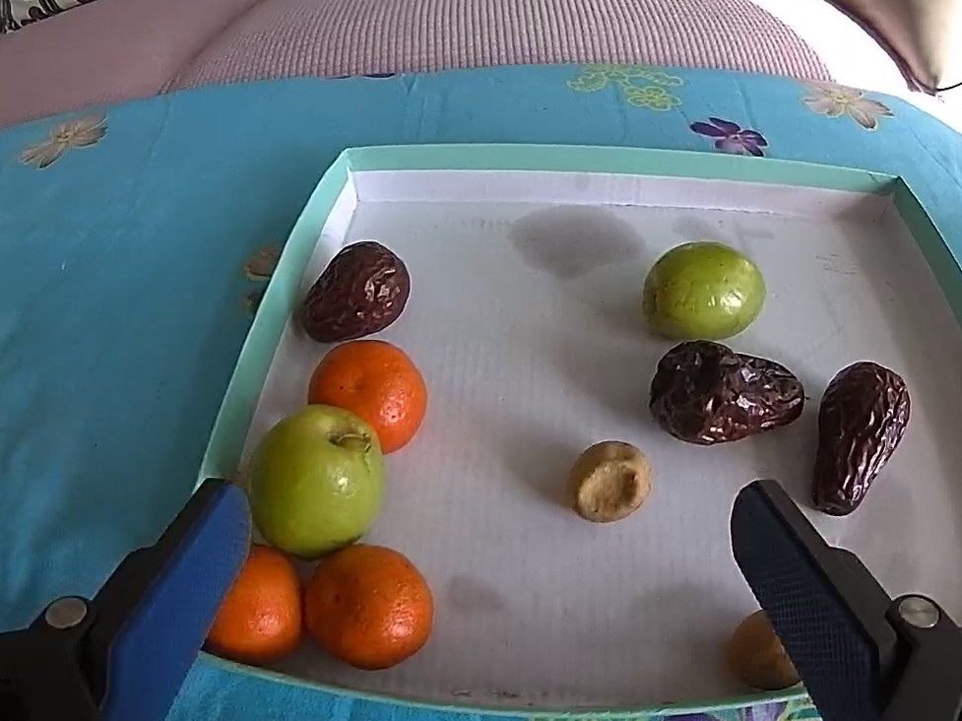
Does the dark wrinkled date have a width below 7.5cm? yep
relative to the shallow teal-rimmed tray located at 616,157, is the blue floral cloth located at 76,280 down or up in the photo down
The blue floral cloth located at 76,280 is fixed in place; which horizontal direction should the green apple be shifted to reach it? left
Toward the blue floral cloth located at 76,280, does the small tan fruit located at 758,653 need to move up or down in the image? up
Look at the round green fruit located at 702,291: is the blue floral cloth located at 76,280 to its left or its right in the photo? left
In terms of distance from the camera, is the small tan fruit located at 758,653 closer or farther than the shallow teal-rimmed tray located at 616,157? closer
